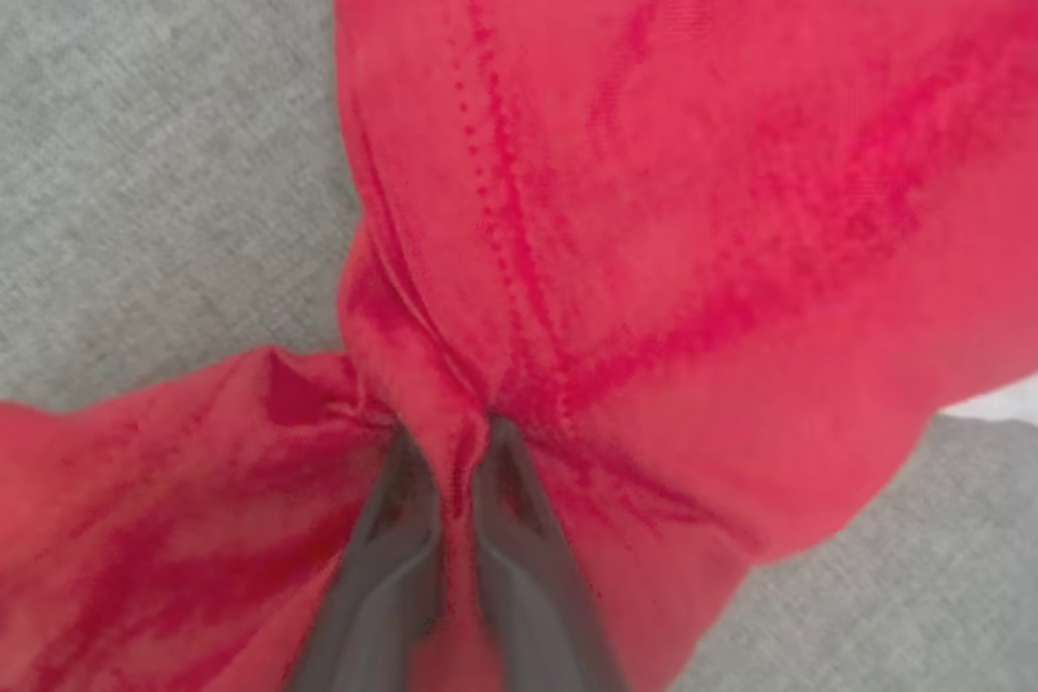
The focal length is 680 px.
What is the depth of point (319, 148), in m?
0.103
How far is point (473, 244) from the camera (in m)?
0.096
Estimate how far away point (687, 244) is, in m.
0.100
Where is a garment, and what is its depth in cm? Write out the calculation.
Pixel: (782, 157)
Endpoints: (336, 12), (777, 556)
Apparent size = sqrt((777 - 336)^2 + (556 - 12)^2) = 700 px
Physical size: about 10.6 cm
Distance = focal length * physical size / apparent size = 680 * 10.6 / 700 = 10.3 cm
